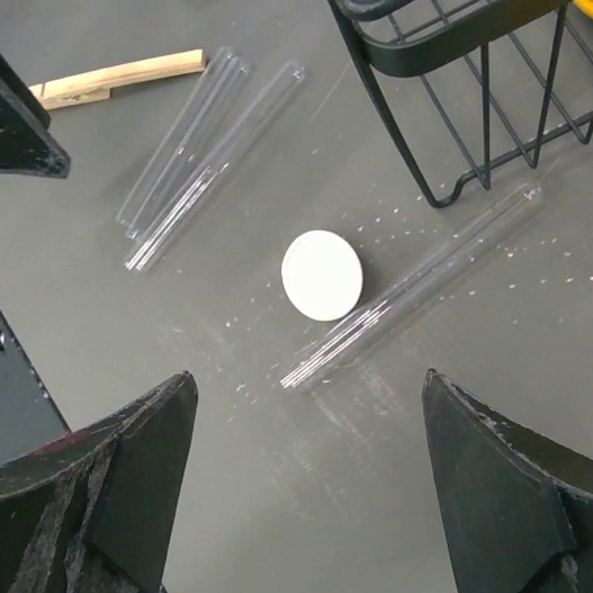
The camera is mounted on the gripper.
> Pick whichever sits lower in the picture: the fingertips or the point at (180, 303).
the fingertips
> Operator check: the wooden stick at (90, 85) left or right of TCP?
left
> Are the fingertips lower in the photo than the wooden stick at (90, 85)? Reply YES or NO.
YES
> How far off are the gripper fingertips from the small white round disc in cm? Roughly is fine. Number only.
16
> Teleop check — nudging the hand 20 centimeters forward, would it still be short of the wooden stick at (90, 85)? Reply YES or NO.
YES
